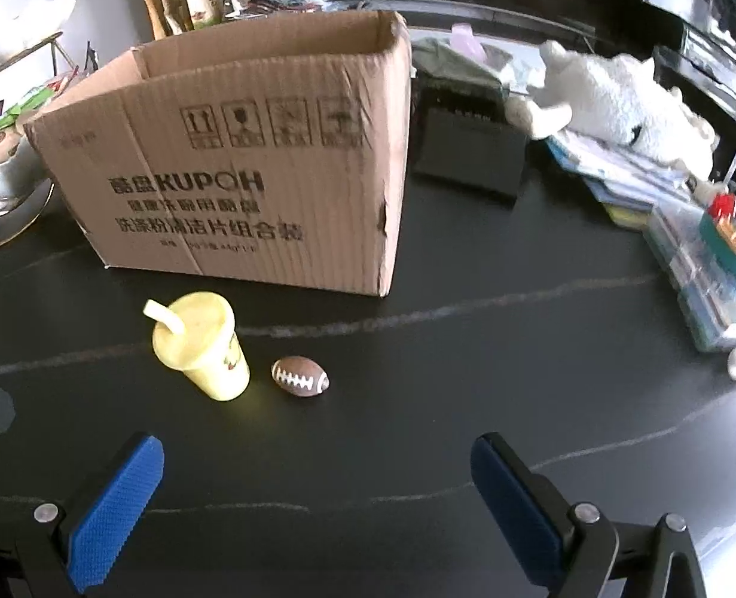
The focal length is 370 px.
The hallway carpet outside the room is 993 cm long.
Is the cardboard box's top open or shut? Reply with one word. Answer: Open
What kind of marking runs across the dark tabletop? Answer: Thin, pale, marble-like veins run across it.
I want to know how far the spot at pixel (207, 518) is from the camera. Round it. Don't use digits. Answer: fifteen centimetres
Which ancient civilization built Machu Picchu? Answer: The Inca civilization built Machu Picchu.
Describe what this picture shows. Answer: A gripper with two blue-padded fingers faces a dark table holding a cardboard box, a small yellow cup with a straw, a mini football and assorted clutter behind them.
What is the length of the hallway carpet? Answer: 993 cm
